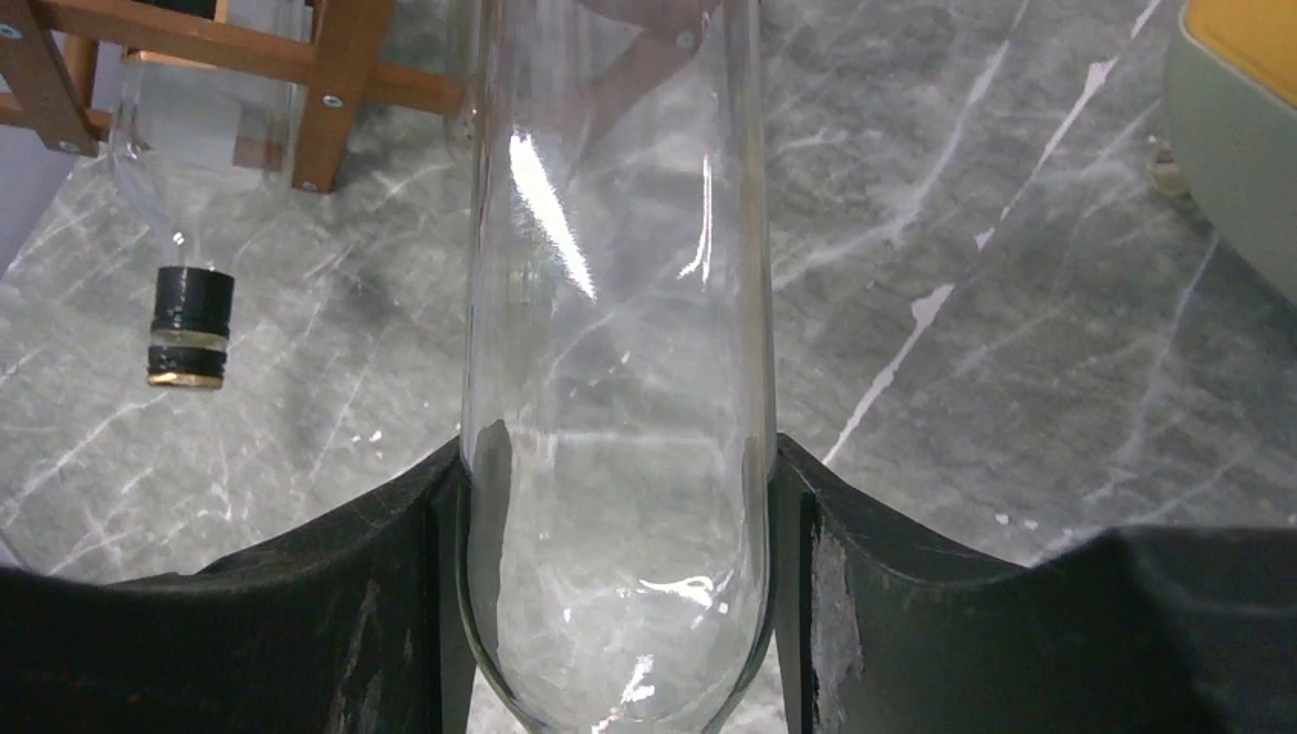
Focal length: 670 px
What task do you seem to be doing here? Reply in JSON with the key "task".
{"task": "Handling a clear glass bottle near a wooden bottle rack, perhaps placing it in the rack or taking it out"}

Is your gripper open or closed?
Partly open, around a clear bottle

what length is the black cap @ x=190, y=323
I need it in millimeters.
53

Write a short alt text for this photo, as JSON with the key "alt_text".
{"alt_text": "A clear glass bottle between two black gripper fingers above a grey marbled surface, with a wooden rack holding another bottle at the upper left"}

